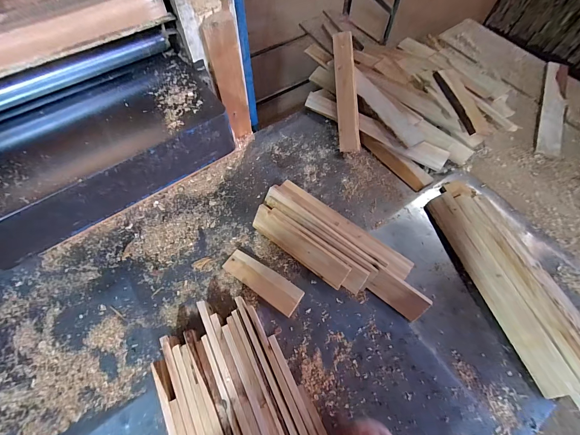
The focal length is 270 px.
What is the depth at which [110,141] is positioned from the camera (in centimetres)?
52.9

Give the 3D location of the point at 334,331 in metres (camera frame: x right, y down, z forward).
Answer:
(0.102, 0.261, 0.620)

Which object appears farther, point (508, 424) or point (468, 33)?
point (468, 33)

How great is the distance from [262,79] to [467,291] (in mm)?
2041

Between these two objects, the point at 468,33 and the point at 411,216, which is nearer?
the point at 411,216

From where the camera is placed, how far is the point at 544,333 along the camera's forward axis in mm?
577

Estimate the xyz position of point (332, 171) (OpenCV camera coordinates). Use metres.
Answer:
(0.130, -0.141, 0.828)

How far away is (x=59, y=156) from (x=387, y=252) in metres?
0.717

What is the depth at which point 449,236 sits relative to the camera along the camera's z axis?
2.338ft

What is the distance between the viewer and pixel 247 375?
0.516 meters

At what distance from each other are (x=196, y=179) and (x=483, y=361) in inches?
33.36

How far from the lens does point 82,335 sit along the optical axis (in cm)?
60.0

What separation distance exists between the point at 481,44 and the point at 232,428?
144.8cm

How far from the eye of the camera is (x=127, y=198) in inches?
22.65

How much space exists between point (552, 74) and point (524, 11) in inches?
52.09

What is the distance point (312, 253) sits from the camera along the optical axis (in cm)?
65.5

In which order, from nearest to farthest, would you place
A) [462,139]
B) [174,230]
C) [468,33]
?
[174,230] < [462,139] < [468,33]

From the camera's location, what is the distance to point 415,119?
85.3 cm

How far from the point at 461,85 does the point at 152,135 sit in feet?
2.907

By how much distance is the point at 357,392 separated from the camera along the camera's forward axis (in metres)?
0.564

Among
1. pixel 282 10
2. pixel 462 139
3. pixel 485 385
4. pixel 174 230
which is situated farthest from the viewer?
pixel 282 10

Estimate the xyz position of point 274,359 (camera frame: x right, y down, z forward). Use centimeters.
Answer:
(-3.1, 28.0, 53.2)

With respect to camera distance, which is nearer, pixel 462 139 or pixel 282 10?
pixel 462 139
